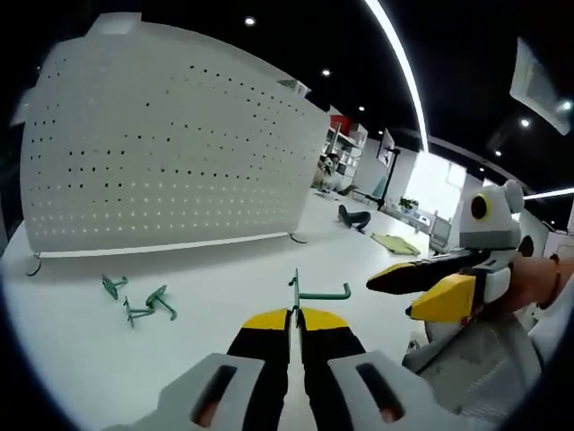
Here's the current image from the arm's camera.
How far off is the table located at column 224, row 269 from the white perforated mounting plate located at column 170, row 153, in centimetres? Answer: 22.6 centimetres
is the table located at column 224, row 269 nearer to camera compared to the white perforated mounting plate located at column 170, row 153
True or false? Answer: false
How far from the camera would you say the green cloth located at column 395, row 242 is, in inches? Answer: 31.3 inches
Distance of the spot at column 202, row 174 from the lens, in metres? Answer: 0.313 metres
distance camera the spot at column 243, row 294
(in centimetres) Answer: 28.1 centimetres
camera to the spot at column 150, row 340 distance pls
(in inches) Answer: 5.5 inches
